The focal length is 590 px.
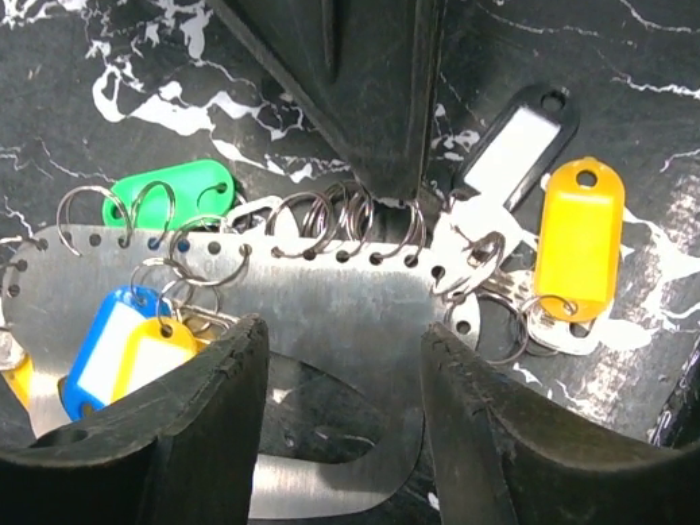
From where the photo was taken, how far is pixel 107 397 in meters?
0.169

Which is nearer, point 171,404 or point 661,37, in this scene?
point 171,404

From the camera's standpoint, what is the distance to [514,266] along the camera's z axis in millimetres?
173

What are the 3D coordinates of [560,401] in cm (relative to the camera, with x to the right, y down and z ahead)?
(5.9, 3.9, 16.3)

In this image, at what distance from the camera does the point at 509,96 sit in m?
0.183

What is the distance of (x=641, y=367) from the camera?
161 mm

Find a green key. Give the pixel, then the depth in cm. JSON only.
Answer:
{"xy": [181, 190], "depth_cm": 19.3}

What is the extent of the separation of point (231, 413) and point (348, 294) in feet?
0.247

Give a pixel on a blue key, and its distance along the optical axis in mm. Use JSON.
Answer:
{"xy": [101, 350], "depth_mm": 173}

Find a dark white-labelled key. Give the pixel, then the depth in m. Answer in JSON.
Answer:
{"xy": [519, 142], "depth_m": 0.179}

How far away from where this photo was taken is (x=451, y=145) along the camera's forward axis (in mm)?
183

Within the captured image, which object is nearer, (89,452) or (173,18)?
(89,452)

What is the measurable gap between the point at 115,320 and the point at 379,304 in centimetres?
8.0

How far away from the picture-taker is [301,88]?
14.2cm

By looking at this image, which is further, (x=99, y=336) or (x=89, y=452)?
(x=99, y=336)

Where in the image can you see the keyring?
(317, 219)

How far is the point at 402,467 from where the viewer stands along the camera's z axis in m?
0.167

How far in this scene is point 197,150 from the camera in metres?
0.199

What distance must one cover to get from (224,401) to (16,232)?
149 millimetres

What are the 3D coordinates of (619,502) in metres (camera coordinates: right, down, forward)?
(0.021, 0.019, 0.046)

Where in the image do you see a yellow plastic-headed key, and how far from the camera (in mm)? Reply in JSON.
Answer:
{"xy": [579, 235], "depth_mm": 166}

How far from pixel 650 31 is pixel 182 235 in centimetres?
15.9
